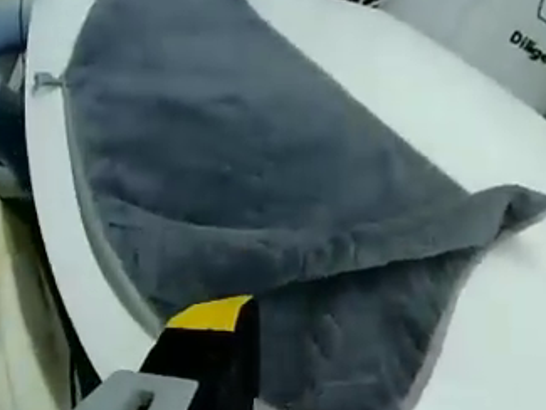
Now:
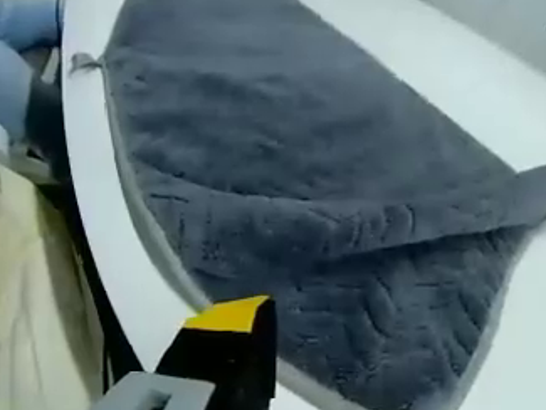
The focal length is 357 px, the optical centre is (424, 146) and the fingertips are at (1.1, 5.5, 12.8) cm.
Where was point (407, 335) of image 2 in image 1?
[353, 359]
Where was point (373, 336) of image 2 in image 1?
[320, 361]
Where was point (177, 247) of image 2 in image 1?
[132, 277]
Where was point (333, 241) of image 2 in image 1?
[279, 270]
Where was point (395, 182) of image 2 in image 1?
[344, 208]
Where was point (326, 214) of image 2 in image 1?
[273, 244]
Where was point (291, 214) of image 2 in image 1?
[239, 245]
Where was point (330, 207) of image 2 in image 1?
[277, 237]
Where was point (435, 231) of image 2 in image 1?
[379, 258]
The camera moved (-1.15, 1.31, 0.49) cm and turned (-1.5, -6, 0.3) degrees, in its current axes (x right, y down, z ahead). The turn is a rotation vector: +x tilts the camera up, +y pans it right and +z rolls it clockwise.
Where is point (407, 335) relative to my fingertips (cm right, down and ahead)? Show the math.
Match in image 1: (353, 359)
Lens distortion: too large to triangulate
Estimated depth ≈ 16.3 cm
Right of the camera ≈ -0.8 cm
Down from the camera ≈ 9.6 cm
From the fingertips = (right, down, depth) − fingertips = (-0.8, 9.6, 16.3) − (1.1, 5.5, 12.8) = (-1.9, 4.1, 3.5) cm
Would closing now pinch that exact spot? no
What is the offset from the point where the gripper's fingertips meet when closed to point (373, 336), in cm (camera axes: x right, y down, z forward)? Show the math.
Match in image 1: (320, 361)
Lens distortion: too large to triangulate
Estimated depth ≈ 15.6 cm
Right of the camera ≈ -2.5 cm
Down from the camera ≈ 9.3 cm
From the fingertips = (right, down, depth) − fingertips = (-2.5, 9.3, 15.6) − (1.1, 5.5, 12.8) = (-3.6, 3.8, 2.8) cm
Would closing now pinch that exact spot? no
